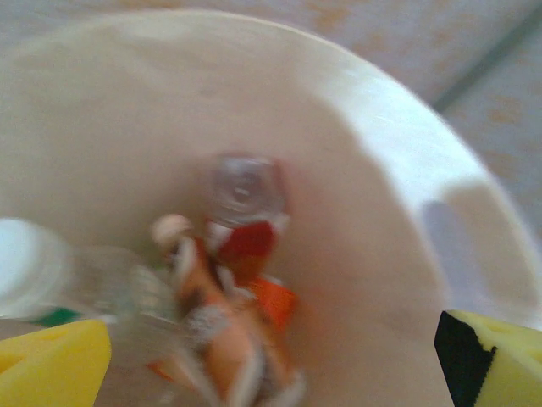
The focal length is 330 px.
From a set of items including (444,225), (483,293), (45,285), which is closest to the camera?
(45,285)

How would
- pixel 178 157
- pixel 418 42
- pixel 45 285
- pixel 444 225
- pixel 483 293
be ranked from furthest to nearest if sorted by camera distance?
pixel 418 42 > pixel 178 157 > pixel 444 225 > pixel 483 293 > pixel 45 285

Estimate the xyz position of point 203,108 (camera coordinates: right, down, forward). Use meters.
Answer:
(-0.041, -0.063, 0.217)

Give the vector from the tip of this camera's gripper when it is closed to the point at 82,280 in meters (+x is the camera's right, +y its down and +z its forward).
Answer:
(-0.097, 0.005, 0.079)

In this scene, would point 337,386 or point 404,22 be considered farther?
point 404,22

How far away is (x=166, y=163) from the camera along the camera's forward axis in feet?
0.82

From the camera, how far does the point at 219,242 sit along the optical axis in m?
0.25

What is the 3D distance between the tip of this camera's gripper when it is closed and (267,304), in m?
0.26

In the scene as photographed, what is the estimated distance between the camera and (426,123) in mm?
183

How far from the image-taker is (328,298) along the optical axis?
0.32m

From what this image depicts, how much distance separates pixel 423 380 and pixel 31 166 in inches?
9.65

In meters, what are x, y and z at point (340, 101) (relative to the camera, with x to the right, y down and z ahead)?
(0.046, -0.064, 0.206)

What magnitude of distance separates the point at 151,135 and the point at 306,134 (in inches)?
4.18

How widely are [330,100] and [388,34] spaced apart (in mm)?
158

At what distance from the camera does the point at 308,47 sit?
0.603ft

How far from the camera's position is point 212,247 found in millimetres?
260

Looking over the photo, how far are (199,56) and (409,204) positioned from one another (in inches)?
6.11

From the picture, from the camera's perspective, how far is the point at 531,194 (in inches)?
21.95

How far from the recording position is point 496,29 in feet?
1.50

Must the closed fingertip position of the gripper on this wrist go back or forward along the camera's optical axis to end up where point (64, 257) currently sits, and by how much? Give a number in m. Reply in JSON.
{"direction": "forward", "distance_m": 0.065}

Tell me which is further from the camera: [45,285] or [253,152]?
[253,152]

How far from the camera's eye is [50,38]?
0.13 metres

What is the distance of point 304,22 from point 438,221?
161 millimetres

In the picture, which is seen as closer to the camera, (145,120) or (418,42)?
(145,120)

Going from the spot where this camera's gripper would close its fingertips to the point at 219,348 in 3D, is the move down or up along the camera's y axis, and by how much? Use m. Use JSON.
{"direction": "down", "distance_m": 0.053}

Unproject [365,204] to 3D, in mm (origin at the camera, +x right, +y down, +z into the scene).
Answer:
(72, 0, 243)

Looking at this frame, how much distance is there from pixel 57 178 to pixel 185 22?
0.11m
